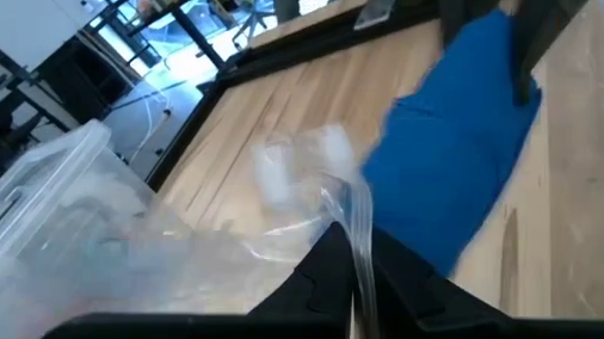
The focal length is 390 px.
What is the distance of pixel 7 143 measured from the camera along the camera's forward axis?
297.9 cm

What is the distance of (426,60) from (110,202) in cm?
36.0

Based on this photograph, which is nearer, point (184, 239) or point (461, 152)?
point (461, 152)

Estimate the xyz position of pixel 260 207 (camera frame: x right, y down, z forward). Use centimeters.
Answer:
(-4.4, 4.0, 41.3)

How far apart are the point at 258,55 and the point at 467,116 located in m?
0.607

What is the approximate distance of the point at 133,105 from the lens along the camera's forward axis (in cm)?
443.9

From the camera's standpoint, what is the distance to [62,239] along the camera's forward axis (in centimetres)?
33.8

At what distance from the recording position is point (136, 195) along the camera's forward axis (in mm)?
398

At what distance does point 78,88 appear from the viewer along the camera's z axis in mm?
4334

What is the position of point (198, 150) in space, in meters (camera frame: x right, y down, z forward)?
(-0.159, -0.028, 0.598)

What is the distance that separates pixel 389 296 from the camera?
0.067 meters

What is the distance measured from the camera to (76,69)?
4.301 meters

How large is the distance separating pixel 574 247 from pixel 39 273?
39.2 centimetres

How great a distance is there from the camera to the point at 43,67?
4117 millimetres

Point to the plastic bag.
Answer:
(278, 192)

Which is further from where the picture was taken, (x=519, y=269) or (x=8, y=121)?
(x=8, y=121)

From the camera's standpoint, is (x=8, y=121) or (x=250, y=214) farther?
(x=8, y=121)

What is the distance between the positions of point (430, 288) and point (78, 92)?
5048 millimetres
